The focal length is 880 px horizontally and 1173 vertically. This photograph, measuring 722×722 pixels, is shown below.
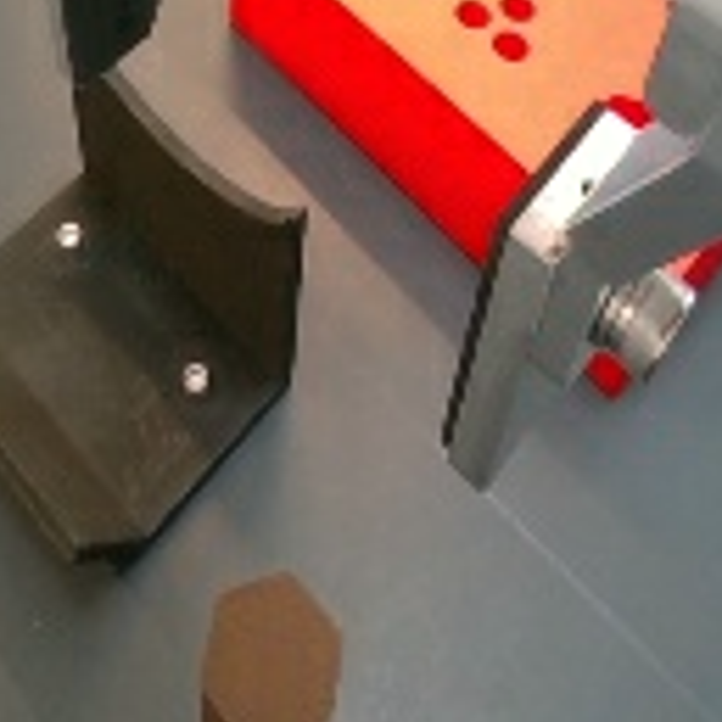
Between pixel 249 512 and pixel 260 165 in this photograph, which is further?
pixel 260 165

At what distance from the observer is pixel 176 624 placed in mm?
294

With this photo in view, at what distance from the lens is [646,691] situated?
308mm

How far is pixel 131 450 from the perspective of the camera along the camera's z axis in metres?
0.313

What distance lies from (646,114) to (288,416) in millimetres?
167

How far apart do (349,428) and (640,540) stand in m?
0.110

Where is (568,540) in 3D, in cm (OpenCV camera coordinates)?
(7.4, 4.9, 32.9)

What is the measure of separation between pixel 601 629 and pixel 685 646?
0.029 metres

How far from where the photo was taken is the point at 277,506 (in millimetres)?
319

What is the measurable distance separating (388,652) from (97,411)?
0.125 metres

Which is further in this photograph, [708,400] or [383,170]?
[383,170]

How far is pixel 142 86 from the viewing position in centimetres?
40.8

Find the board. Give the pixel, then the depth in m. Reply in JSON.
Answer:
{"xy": [433, 25], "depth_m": 0.371}

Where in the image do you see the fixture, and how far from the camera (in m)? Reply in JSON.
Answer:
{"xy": [103, 349], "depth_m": 0.331}

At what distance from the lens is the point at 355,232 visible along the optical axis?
38.3 cm

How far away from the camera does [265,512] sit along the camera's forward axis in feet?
1.041

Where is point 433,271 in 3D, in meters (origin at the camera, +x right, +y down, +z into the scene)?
(0.030, -0.028, 0.378)

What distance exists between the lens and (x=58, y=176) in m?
0.376
